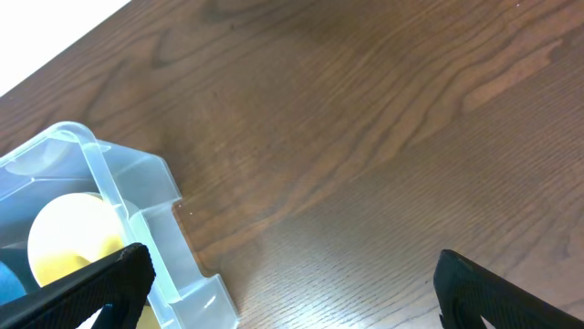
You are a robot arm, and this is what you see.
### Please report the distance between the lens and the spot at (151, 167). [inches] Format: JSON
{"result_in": 14.1}

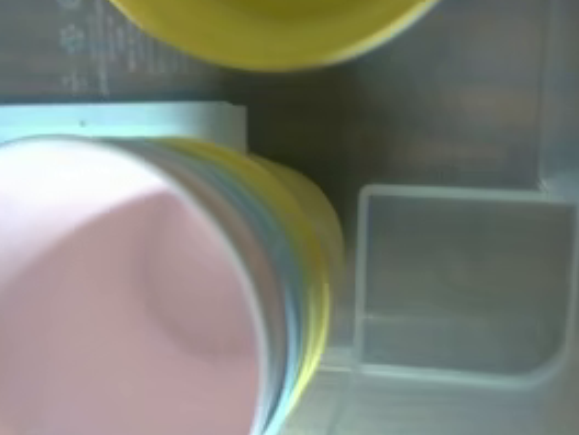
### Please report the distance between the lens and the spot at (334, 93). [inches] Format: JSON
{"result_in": 10.0}

